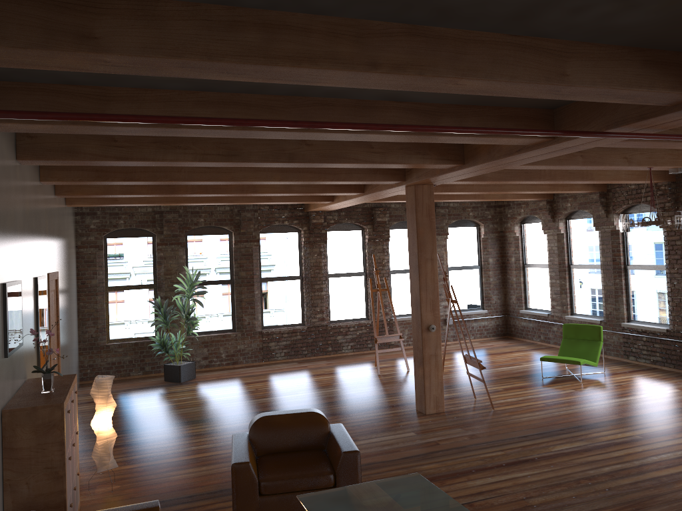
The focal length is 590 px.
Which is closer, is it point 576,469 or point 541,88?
point 541,88

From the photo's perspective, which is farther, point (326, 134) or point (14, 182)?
point (14, 182)

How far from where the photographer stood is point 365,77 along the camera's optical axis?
10.0 ft

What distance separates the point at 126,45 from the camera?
8.44ft

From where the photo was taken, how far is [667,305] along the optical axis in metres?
10.0

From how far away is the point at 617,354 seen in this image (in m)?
10.9

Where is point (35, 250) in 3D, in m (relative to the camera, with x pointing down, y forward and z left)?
(0.23, 5.98, 3.10)

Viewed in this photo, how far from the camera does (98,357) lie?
35.9 ft

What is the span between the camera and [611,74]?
351 cm

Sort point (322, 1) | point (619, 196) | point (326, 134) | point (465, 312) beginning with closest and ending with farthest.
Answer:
point (322, 1) < point (326, 134) < point (619, 196) < point (465, 312)

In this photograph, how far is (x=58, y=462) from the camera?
4.27 m

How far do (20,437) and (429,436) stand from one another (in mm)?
4436

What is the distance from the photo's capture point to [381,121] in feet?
15.1

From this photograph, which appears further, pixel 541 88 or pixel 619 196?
pixel 619 196

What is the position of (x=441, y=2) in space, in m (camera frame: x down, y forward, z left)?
(-1.07, 2.81, -0.48)

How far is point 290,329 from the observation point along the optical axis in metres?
12.2

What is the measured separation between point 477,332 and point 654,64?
1076 cm

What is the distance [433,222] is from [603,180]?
119 inches

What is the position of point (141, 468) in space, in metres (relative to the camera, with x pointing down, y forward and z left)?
(2.57, 6.32, 2.14)

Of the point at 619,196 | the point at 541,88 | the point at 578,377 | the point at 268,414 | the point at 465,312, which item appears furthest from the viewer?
the point at 465,312

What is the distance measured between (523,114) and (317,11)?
277 centimetres

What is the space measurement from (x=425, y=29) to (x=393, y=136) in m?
1.65

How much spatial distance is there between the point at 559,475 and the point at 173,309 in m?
7.23
